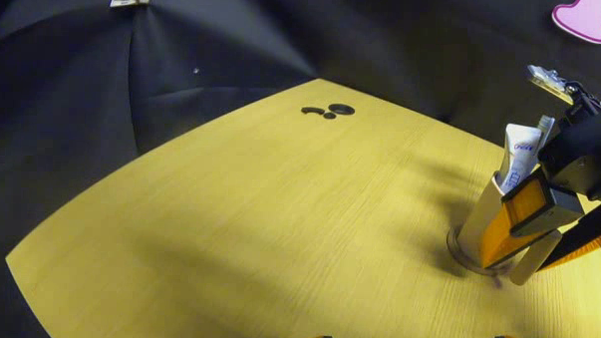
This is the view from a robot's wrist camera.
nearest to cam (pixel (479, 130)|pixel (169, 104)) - pixel (479, 130)
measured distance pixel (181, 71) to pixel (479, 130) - 25.9 inches
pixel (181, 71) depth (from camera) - 25.4 inches
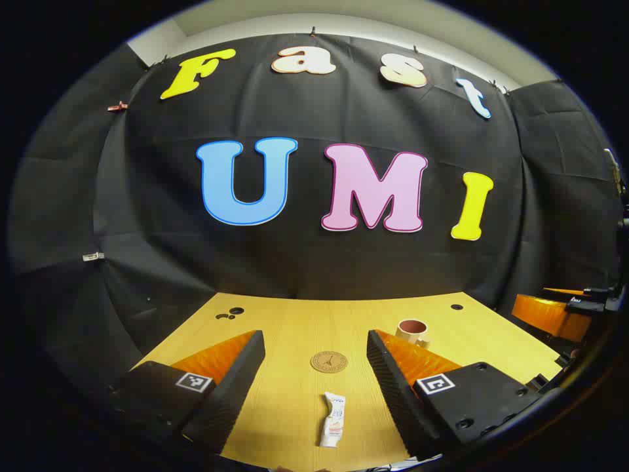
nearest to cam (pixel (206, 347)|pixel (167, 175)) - pixel (206, 347)
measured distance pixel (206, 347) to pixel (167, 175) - 25.6 inches
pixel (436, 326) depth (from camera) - 21.2 inches
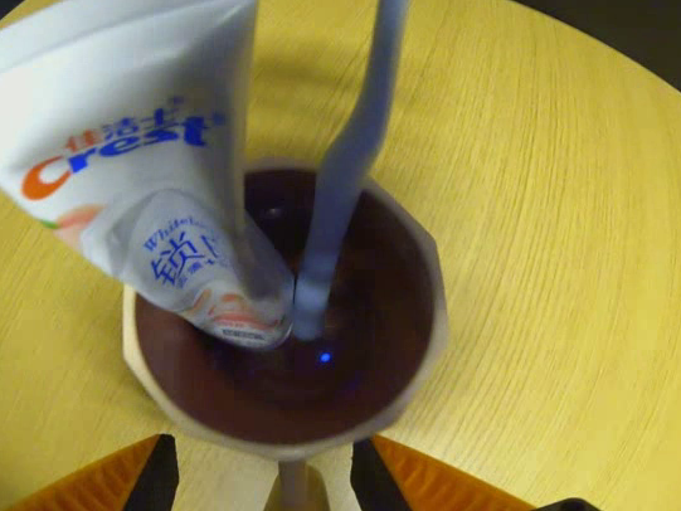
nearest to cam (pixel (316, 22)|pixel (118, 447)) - pixel (118, 447)
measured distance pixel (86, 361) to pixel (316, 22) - 12.1 inches
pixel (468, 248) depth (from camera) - 8.3 inches
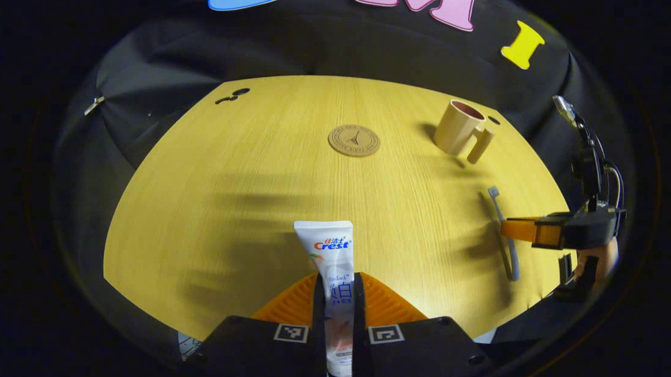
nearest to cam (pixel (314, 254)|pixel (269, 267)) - pixel (314, 254)
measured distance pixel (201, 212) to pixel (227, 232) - 2.3 inches
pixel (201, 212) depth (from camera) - 8.8 inches
